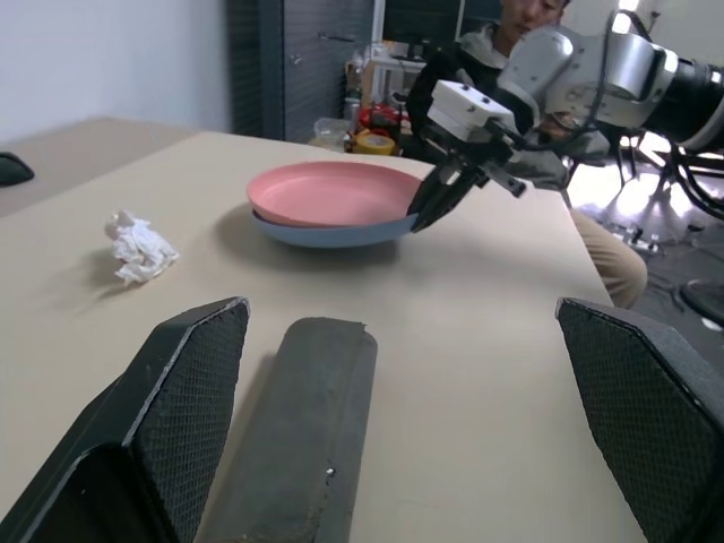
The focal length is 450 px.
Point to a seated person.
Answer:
[526, 16]

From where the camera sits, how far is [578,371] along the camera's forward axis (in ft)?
0.309

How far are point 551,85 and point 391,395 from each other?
0.276 m

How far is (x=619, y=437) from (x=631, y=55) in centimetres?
35.8

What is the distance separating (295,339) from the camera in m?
0.273

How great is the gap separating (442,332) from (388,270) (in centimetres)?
9.5

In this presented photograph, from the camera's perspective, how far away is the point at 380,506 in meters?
0.216

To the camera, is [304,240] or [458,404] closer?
[458,404]

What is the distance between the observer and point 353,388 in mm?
247

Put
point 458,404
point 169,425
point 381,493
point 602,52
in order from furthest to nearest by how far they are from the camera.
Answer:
point 602,52, point 458,404, point 381,493, point 169,425

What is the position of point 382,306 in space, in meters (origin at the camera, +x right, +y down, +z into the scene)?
(0.016, 0.025, 0.365)

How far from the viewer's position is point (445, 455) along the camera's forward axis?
245 mm

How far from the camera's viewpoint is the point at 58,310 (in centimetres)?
32.3

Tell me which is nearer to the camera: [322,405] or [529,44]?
[322,405]

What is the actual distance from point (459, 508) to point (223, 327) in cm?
18.4

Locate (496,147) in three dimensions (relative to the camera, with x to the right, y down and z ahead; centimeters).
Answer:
(10.1, -9.7, 34.0)

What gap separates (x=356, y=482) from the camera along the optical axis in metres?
0.213

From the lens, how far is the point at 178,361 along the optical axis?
0.221ft
